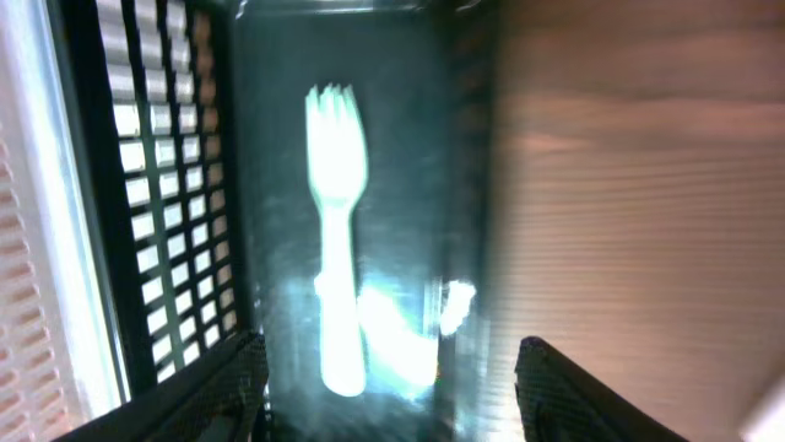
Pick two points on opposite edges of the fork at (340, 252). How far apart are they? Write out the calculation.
Physical size ~ 17.3 cm
Endpoints: (334, 86), (347, 395)
Size in the image = sqrt((347 - 334)**2 + (395 - 86)**2) = 309 px
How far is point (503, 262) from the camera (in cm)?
20.5
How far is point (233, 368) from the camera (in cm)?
8.1
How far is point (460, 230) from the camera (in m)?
0.203
